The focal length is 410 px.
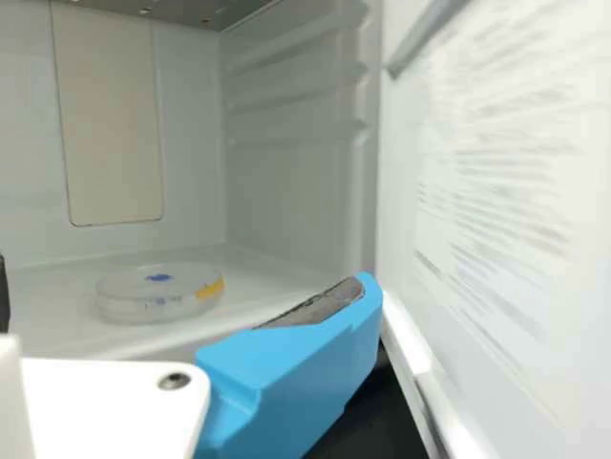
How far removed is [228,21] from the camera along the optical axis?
1.663ft

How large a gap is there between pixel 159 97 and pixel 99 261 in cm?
21.3

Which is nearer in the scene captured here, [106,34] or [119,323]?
[119,323]

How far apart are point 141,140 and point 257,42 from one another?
18.4cm

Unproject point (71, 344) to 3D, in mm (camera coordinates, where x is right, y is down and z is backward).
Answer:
(-155, 75, -273)

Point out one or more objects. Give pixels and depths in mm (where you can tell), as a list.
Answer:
- white door panel (496, 210)
- petri dish (143, 304): 307 mm

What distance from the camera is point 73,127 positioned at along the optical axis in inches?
19.03

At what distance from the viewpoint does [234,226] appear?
576 millimetres

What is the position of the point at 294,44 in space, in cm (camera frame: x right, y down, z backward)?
(-1.5, -18.7, -42.4)

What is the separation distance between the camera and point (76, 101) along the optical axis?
0.481 metres

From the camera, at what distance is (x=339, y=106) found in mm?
375

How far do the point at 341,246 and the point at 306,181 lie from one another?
8.6 cm

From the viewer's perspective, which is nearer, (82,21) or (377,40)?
(377,40)

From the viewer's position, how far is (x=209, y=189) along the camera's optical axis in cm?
56.4

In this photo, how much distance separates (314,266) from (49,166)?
1.058 ft

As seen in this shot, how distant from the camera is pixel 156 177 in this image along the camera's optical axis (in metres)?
0.531

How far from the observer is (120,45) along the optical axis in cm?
49.3
